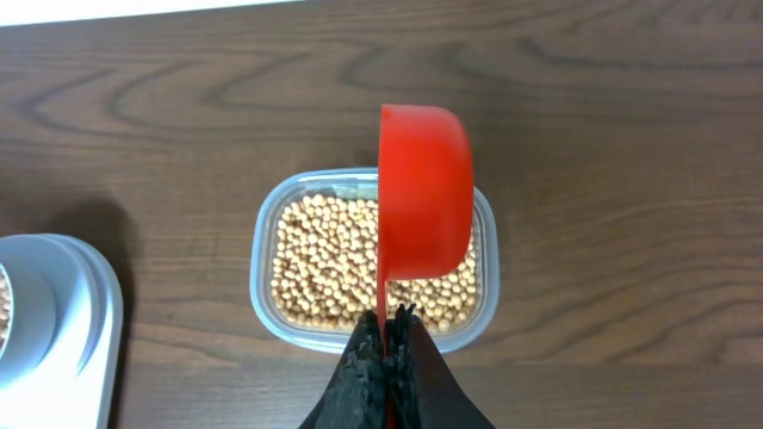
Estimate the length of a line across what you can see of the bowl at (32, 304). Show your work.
Actual span: about 7.5 cm
Edge pixels: (28, 267), (28, 372)
Span in pixels = 372 - 267 = 105 px
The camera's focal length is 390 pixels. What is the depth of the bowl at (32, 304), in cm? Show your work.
Depth = focal length * actual span / span in pixels = 390 * 7.5 / 105 = 27.9 cm
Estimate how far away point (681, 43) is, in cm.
34.7
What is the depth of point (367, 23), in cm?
38.1
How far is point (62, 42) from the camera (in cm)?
40.9
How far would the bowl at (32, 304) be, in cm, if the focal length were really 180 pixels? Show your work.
Depth = focal length * actual span / span in pixels = 180 * 7.5 / 105 = 12.9 cm
